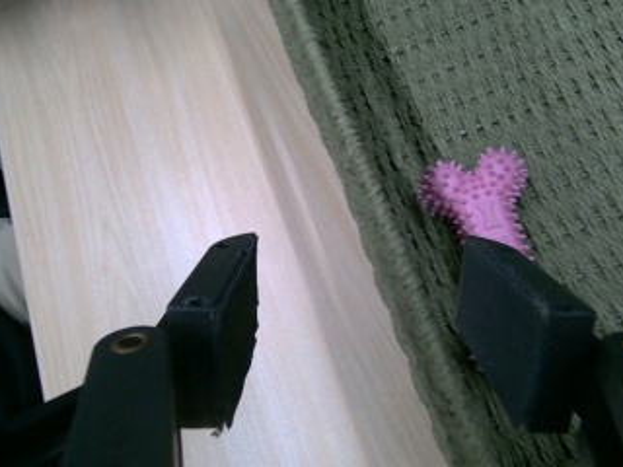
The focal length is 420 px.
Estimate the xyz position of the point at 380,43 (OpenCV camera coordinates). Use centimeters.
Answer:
(4.7, -12.8, 28.4)

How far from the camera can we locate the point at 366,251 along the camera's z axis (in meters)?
0.250

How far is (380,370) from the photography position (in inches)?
9.44

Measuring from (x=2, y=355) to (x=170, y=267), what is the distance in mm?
214

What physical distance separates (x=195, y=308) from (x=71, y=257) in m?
0.268

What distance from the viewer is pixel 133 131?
31.2cm

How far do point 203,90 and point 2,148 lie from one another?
167mm

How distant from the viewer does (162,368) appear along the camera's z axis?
62 mm

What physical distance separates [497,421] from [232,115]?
0.818ft

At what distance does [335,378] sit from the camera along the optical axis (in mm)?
243

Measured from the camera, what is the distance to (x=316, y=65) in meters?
0.156

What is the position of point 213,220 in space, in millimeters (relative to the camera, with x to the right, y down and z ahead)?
(-65, -8, 282)

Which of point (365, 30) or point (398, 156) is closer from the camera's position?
point (398, 156)

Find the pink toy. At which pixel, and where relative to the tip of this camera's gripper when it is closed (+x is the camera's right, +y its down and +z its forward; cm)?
[483, 197], offset (7.9, -2.5, 10.6)

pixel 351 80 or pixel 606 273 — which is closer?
pixel 606 273

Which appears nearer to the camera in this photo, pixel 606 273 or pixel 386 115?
pixel 606 273

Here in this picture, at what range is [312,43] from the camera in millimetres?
159

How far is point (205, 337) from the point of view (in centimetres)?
7.0
